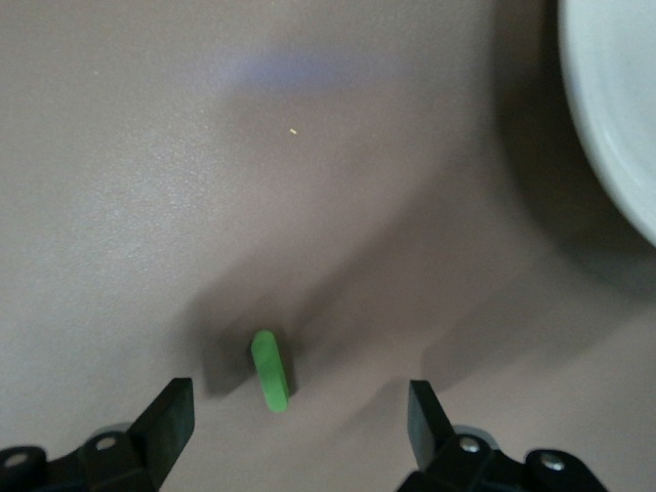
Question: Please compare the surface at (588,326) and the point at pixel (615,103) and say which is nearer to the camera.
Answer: the point at pixel (615,103)

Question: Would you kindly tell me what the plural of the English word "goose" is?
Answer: The plural of "goose" is "geese".

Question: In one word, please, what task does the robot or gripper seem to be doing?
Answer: Grasping

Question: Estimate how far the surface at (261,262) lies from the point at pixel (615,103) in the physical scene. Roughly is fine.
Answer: 13 cm

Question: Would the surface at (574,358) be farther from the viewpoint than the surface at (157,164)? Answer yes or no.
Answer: yes

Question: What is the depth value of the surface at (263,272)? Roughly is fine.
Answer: 15 cm

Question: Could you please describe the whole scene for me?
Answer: A small green rod with rounded ends rests on a plain, pale surface, between two black gripper fingers that reach in from the bottom edge. Part of a white, round object shows at the upper right. Soft shadows fall across the surface.

